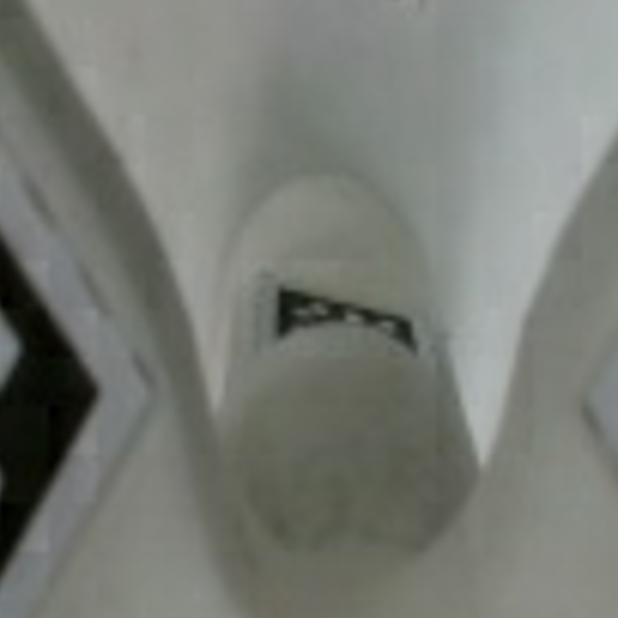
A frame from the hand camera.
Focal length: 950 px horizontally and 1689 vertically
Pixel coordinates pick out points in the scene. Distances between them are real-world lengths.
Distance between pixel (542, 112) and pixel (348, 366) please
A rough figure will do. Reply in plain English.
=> Pixel (542, 112) and pixel (348, 366) sit about 8cm from each other.
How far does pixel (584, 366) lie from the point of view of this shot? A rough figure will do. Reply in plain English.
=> Looking through the camera, pixel (584, 366) is about 6cm away.
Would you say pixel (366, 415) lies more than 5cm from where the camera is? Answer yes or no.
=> yes
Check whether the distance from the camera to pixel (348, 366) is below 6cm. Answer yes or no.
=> no
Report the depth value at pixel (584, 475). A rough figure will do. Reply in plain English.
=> Along the camera's viewing axis, pixel (584, 475) is 6cm out.
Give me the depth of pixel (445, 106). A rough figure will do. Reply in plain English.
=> Along the camera's viewing axis, pixel (445, 106) is 17cm out.
